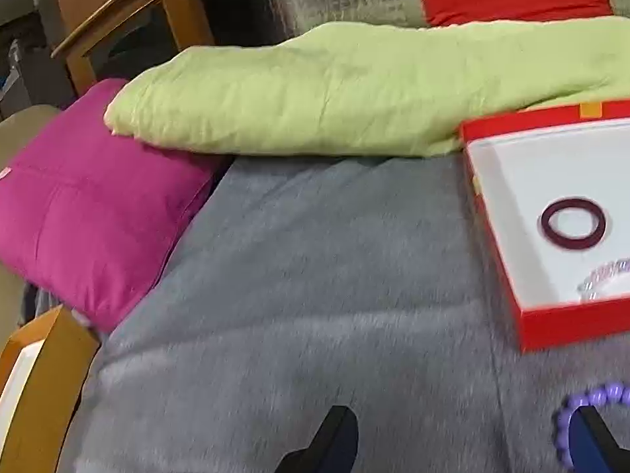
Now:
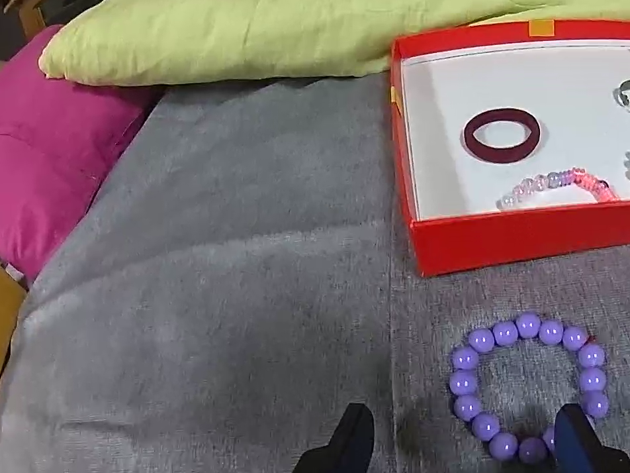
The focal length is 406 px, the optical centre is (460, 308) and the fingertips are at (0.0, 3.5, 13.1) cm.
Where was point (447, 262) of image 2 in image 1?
[544, 341]
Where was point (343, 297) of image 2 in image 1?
[454, 370]
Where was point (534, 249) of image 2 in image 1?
[612, 328]
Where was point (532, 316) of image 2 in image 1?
[617, 383]
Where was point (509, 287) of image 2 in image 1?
[594, 359]
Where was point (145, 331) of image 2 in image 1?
[255, 395]
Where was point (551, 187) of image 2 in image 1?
[620, 272]
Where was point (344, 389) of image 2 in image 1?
[466, 448]
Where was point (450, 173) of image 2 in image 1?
[534, 260]
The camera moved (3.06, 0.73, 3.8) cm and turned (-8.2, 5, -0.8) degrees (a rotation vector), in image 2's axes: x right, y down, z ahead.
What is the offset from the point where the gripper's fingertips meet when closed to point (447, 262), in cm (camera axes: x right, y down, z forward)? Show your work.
Same point in image 1: (544, 341)
Lens distortion: small
Without the rotation = (544, 341) rotated by (8.2, -5, 0.8) degrees = (507, 284)
Shift in x = 507 - 447 = 60 px
Pixels from centre = 507 - 460 = 47 px
Depth = (focal length × move right - pixels from centre × move ahead) / shift = (406 × 3.06 - 47 × 3.8) / 60 = (1242.36 - 178.6) / 60 = 1063.76 / 60 = 17.7 cm
Right of the camera = (x - centre x) × depth / focal length = (447 - 460) × 17.7 / 406 = -0.6 cm
Down from the camera = (y - centre y) × depth / focal length = (262 - 308) × 17.7 / 406 = -2.0 cm
Offset = (right, down, depth) - fingertips = (-0.6, -2.0, 17.7) - (0.0, 3.5, 13.1) = (-0.6, -5.5, 4.6) cm
Is that point where the fingertips would close? no
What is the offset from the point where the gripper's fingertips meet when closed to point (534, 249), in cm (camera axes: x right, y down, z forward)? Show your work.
Same point in image 1: (612, 328)
Lens distortion: too large to triangulate
Depth by eye ≈ 17.0 cm
Right of the camera = (x - centre x) × depth / focal length = (534 - 460) × 17.0 / 406 = 3.1 cm
Down from the camera = (y - centre y) × depth / focal length = (249 - 308) × 17.0 / 406 = -2.5 cm
Offset = (right, down, depth) - fingertips = (3.1, -2.5, 17.0) - (0.0, 3.5, 13.1) = (3.1, -6.0, 3.9) cm
Is that point where the fingertips would close? no
